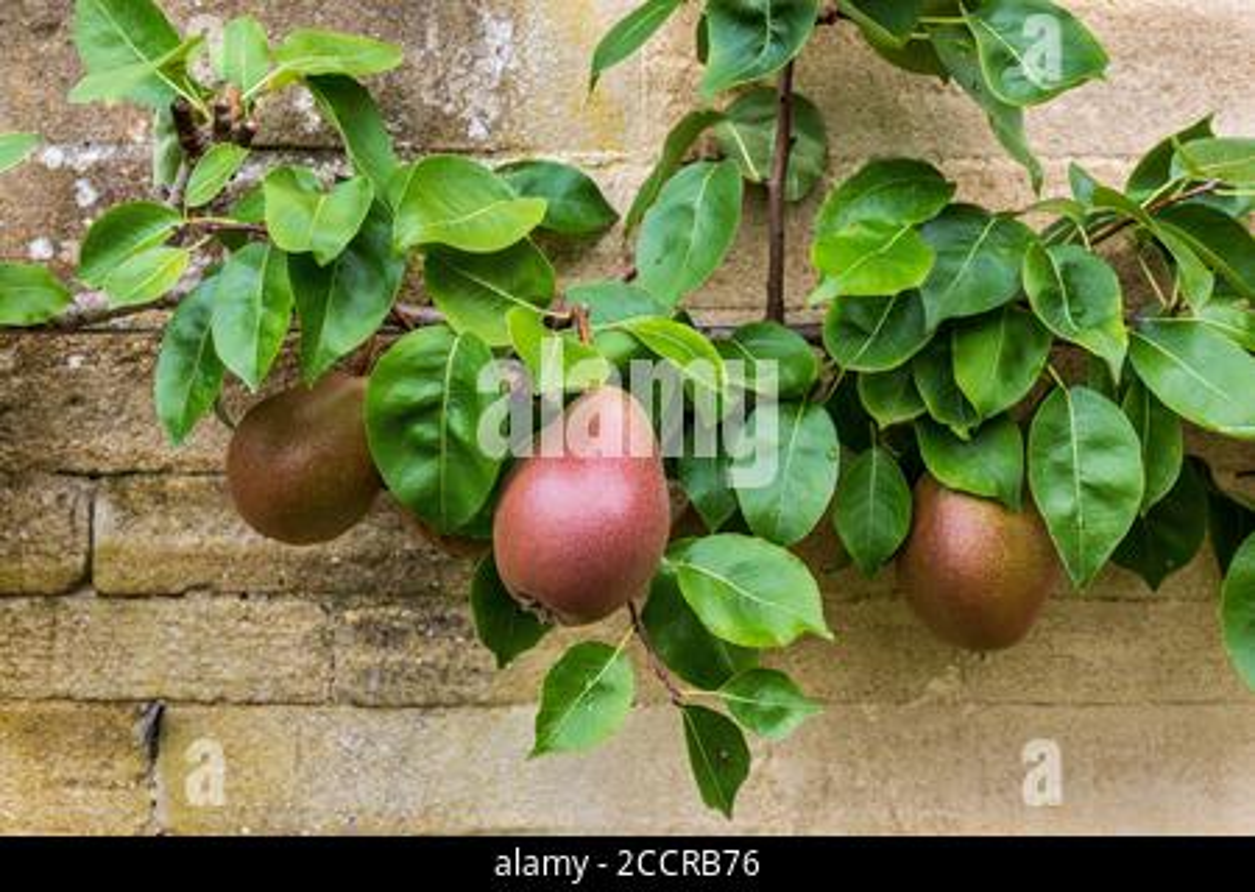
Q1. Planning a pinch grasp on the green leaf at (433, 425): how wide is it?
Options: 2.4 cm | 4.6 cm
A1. 4.6 cm

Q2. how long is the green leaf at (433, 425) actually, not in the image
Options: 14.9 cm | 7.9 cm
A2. 7.9 cm

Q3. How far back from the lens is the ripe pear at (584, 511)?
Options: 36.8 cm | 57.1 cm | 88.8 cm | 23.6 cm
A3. 88.8 cm

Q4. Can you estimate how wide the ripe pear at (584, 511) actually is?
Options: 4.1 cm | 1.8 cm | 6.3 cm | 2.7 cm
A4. 6.3 cm

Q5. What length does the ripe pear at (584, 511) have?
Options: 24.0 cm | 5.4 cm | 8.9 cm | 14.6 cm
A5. 8.9 cm

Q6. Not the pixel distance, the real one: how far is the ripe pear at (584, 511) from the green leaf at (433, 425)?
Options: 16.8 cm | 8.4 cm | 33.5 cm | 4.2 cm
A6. 8.4 cm

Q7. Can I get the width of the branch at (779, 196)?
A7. 0.9 cm

